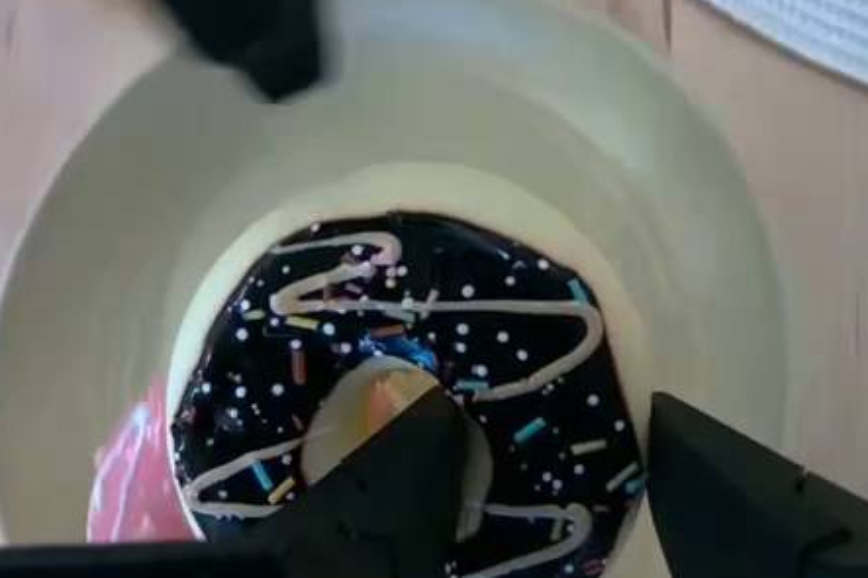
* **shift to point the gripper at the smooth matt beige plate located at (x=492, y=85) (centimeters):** 1.3 to the left, 5.3 up
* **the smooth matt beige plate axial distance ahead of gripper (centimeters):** 8.5
